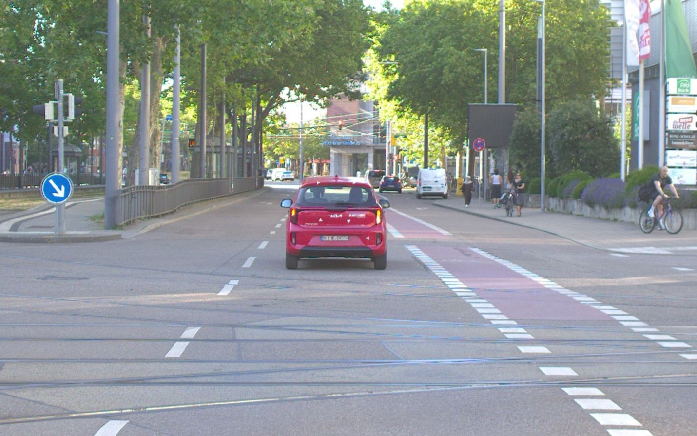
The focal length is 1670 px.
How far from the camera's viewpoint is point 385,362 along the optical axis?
13909mm

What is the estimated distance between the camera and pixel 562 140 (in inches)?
3025

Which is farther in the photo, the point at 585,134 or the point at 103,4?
the point at 585,134

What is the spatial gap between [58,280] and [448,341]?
898cm

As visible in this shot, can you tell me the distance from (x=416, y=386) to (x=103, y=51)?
98.5ft

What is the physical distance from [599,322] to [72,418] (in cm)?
864

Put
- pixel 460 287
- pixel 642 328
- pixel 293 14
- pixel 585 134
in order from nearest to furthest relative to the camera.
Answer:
pixel 642 328 → pixel 460 287 → pixel 293 14 → pixel 585 134

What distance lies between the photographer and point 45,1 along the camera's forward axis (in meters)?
41.9

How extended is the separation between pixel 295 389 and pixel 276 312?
6463mm

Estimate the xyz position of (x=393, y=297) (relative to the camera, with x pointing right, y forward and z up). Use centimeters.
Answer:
(56, 2105, -99)

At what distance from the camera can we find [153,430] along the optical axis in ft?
33.0

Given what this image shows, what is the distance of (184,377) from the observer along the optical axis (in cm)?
1266

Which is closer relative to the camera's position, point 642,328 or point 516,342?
point 516,342

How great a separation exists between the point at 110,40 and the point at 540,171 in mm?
38064

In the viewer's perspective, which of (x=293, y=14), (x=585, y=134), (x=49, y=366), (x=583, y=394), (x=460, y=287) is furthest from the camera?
(x=585, y=134)

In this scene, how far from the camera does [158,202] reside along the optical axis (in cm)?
4532

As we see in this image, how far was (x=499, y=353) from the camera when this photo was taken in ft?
48.3

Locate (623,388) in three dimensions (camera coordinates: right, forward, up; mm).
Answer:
(2036, 12412, -1256)

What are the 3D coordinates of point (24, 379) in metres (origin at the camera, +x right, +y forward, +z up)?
(-2.41, 12.39, -1.19)

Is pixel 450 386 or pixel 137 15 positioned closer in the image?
pixel 450 386

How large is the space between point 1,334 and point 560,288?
10038 millimetres

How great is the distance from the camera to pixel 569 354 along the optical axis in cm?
1476

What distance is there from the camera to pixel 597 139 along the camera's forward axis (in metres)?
66.0
